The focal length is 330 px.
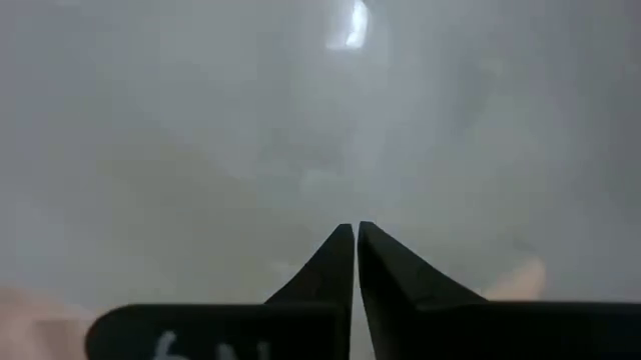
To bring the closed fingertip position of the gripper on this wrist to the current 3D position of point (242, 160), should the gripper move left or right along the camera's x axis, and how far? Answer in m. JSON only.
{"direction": "left", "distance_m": 0.048}

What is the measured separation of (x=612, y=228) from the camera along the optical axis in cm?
19.5

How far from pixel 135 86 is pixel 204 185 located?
0.172 ft

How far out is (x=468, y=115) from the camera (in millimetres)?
154

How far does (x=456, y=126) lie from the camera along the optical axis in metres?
0.156

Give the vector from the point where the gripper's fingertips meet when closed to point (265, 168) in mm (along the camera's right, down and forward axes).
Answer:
(-38, -25, 48)

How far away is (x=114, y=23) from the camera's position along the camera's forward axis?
12.4 centimetres

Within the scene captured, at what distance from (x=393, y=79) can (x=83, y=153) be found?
14.3cm

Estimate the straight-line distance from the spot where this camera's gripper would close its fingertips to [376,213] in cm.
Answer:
6.8

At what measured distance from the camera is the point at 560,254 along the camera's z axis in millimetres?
201

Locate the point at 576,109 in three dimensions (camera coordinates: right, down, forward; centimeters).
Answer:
(12.5, -3.6, 15.8)

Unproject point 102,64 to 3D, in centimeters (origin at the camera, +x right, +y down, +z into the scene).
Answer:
(-8.9, -4.8, 13.0)

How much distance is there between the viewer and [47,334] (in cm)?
19.2

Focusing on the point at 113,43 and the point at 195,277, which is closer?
the point at 113,43

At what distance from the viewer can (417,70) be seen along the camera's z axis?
0.465 feet

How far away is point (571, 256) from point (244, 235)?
20.3cm

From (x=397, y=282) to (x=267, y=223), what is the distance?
11.5 cm

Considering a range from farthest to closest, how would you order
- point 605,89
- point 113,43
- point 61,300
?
point 61,300 > point 605,89 > point 113,43

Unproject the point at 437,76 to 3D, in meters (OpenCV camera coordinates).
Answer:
(0.051, -0.047, 0.144)

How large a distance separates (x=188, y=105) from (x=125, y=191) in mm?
55

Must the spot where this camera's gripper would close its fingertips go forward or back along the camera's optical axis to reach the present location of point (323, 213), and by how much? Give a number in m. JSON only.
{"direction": "forward", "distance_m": 0.062}

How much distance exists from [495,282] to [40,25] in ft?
0.872

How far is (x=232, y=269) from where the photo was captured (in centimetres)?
18.2

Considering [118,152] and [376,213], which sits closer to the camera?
[118,152]

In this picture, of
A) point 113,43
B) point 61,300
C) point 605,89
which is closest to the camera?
point 113,43

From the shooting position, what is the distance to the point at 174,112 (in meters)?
0.141

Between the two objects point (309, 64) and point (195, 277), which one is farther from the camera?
point (195, 277)
